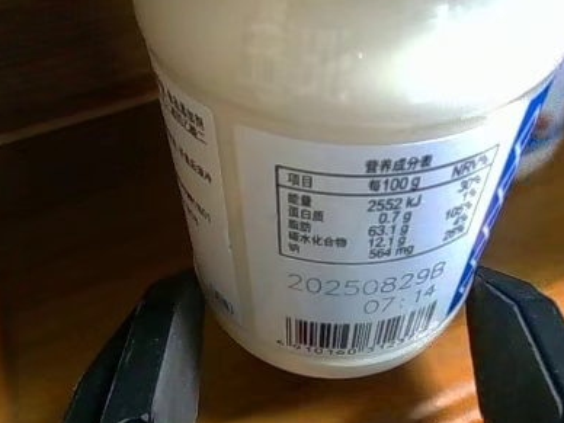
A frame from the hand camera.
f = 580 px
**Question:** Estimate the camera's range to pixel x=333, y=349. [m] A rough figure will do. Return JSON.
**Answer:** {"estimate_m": 0.10}

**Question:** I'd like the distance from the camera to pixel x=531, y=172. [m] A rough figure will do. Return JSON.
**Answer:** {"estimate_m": 0.17}

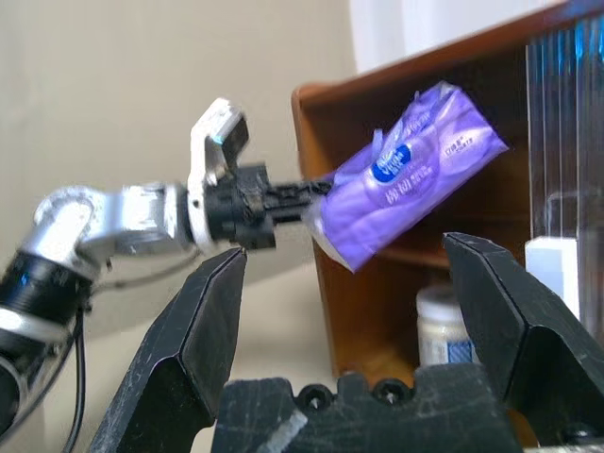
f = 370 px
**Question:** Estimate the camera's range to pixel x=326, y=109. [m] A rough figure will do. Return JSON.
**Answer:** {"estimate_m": 0.36}

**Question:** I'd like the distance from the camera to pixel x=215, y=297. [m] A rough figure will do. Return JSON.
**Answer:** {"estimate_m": 0.08}

